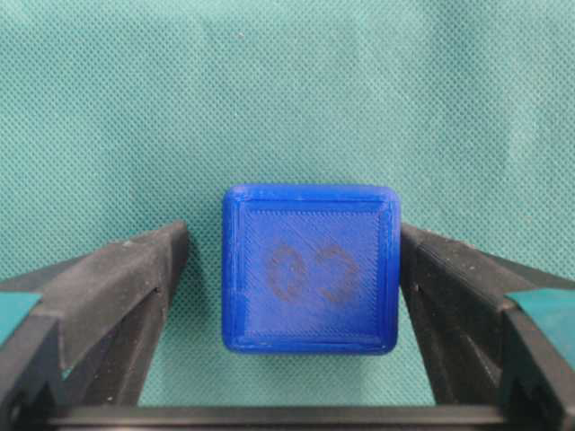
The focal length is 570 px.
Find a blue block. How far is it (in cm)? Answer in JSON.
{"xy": [310, 282], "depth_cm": 13.8}
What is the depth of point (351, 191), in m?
0.139
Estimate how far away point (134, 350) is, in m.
0.131
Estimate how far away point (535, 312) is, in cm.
9.4
